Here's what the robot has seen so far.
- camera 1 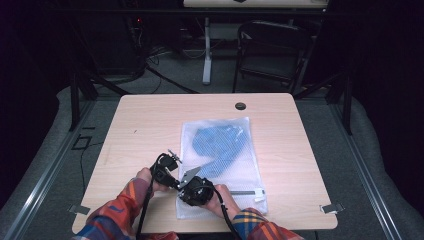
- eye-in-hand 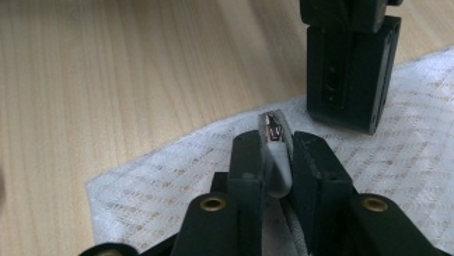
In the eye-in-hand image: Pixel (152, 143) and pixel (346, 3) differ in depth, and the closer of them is pixel (346, 3).
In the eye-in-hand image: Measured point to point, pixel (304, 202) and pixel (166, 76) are 8.2 centimetres apart.
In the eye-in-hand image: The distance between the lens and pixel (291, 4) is 13.9 centimetres.
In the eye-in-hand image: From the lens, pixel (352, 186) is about 6.7 centimetres away.
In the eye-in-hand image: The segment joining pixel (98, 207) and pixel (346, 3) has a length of 10.4 centimetres.
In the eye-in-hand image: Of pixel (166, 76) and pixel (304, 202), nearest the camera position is pixel (304, 202).
